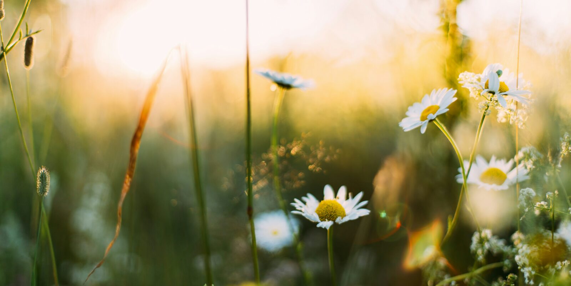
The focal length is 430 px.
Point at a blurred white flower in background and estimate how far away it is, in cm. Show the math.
Pixel: (274, 230)
Edges: (256, 231), (298, 228)
Size in the image = √((298 - 256)² + (231 - 228)²) = 42 px
Physical size ≈ 4.6 cm
Depth = focal length · physical size / size in the image = 430 · 4.6 / 42 = 47.1 cm
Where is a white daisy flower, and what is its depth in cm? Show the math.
Pixel: (331, 207)
Edges: (292, 211), (369, 210)
Size in the image = √((369 - 292)² + (211 - 210)²) = 77 px
Physical size ≈ 4.6 cm
Depth = focal length · physical size / size in the image = 430 · 4.6 / 77 = 25.7 cm
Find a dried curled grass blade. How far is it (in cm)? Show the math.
Pixel: (133, 159)
Edges: (85, 282), (167, 56)
Size in the image = √((167 - 85)² + (282 - 56)²) = 240 px
Physical size ≈ 12.7 cm
Depth = focal length · physical size / size in the image = 430 · 12.7 / 240 = 22.8 cm
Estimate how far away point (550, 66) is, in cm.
27.6
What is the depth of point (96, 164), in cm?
56.6
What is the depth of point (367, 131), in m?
0.556
